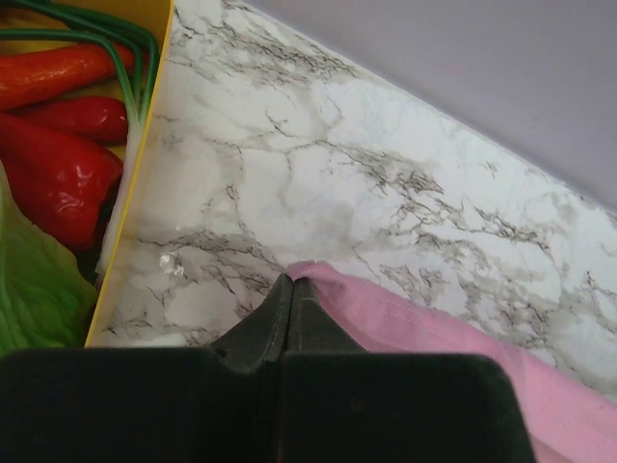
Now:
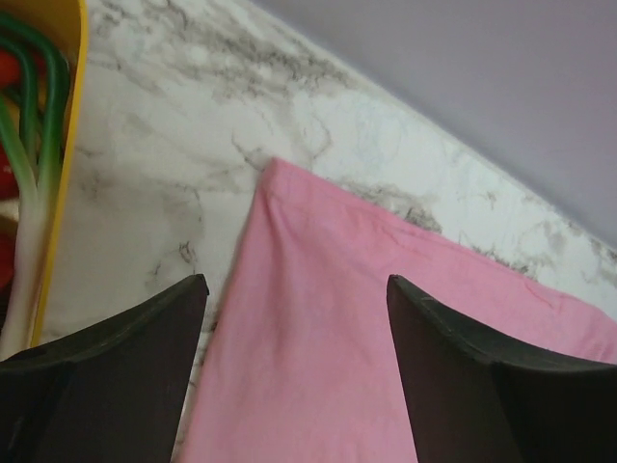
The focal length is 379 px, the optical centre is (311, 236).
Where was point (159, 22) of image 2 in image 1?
[217, 36]
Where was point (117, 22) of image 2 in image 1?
[190, 37]
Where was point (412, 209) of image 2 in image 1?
[414, 172]
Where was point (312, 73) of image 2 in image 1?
[326, 67]
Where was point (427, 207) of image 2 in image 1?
[428, 172]
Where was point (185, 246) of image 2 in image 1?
[230, 187]
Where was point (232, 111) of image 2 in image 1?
[266, 93]
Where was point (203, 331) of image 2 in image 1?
[242, 251]
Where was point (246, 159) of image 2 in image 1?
[276, 127]
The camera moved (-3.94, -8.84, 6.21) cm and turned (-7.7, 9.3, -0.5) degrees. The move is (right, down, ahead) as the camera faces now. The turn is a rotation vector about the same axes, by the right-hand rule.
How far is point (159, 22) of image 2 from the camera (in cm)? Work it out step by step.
In image 1: (217, 36)
Lens distortion: small
With the camera's turn undone = (217, 36) rotated by (7.7, -9.3, 0.5) degrees = (138, -51)
Parallax in y = -51 - 22 = -73 px
Pixels from centre = -51 - 236 = -287 px
Depth = (focal length × move down - pixels from centre × move ahead) / parallax = (379 × (-8.84) - (-287) × 6.21) / (-73) = (-3350.36 - (-1782.27)) / (-73) = -1568.09 / (-73) = 21.5 cm
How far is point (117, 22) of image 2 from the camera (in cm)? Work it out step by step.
In image 1: (190, 37)
Lens distortion: small
With the camera's turn undone = (190, 37) rotated by (7.7, -9.3, 0.5) degrees = (105, -53)
Parallax in y = -53 - 22 = -75 px
Pixels from centre = -53 - 236 = -289 px
Depth = (focal length × move down - pixels from centre × move ahead) / parallax = (379 × (-8.84) - (-289) × 6.21) / (-75) = (-3350.36 - (-1794.69)) / (-75) = -1555.67 / (-75) = 20.7 cm
